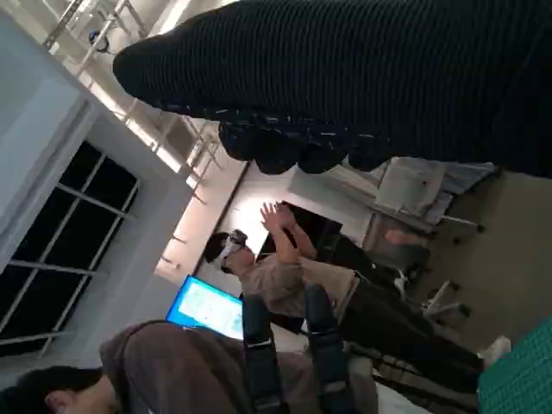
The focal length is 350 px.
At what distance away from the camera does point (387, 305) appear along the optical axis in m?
1.59

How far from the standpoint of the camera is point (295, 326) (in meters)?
3.36

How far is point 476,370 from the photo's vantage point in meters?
1.63

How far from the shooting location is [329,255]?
254.5cm

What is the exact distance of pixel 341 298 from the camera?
1.58m

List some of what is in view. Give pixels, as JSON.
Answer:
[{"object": "headset", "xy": [232, 246]}]

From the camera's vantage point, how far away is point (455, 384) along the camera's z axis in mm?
1599
